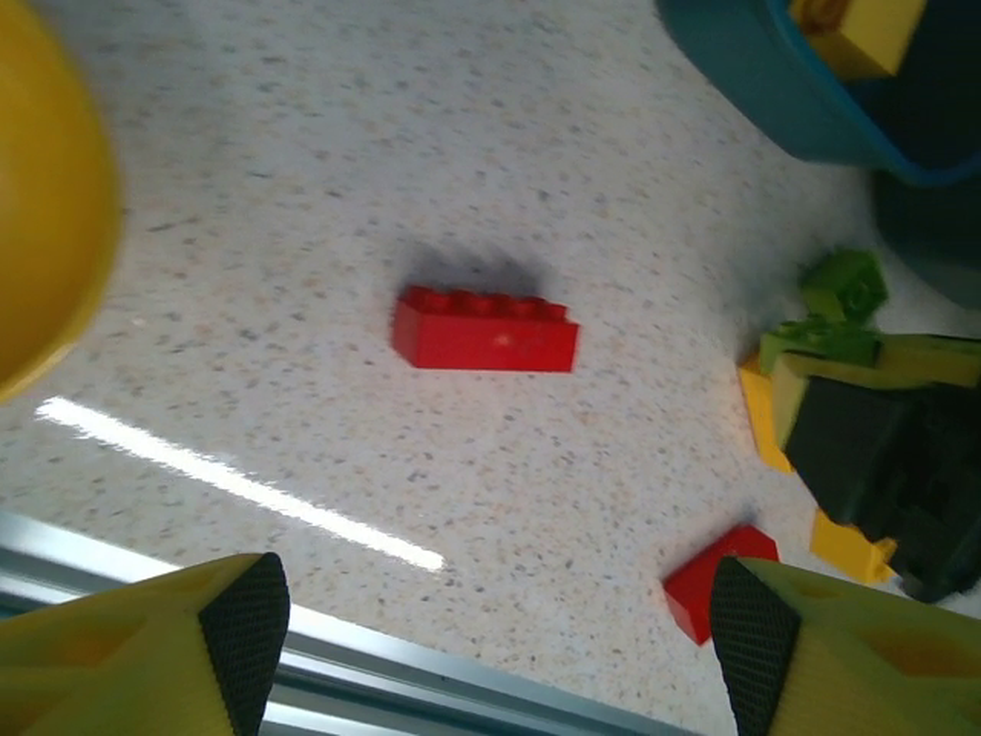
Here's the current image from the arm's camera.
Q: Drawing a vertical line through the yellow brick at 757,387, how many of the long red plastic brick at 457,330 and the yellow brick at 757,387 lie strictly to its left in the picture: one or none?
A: One.
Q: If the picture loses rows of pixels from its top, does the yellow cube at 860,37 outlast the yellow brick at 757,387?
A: No.
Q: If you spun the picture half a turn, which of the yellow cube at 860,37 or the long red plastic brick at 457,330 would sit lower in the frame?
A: The yellow cube.
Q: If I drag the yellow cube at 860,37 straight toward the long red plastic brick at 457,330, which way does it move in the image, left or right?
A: Left.
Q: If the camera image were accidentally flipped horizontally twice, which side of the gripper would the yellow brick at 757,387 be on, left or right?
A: Right.
